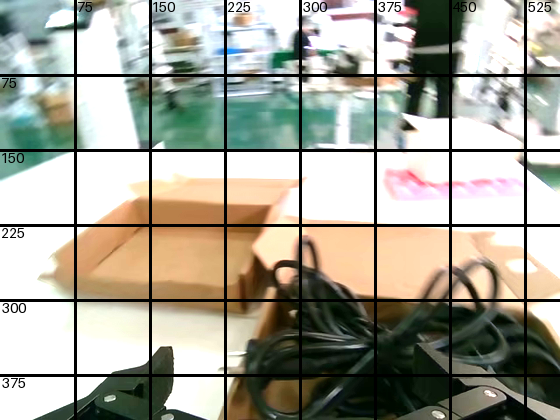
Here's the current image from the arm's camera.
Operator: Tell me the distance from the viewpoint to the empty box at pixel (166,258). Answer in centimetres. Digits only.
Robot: 49
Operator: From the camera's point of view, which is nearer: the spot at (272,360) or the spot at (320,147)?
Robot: spot at (272,360)
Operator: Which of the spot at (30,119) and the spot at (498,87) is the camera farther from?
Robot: spot at (30,119)
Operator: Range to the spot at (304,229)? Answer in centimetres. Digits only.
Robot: 51
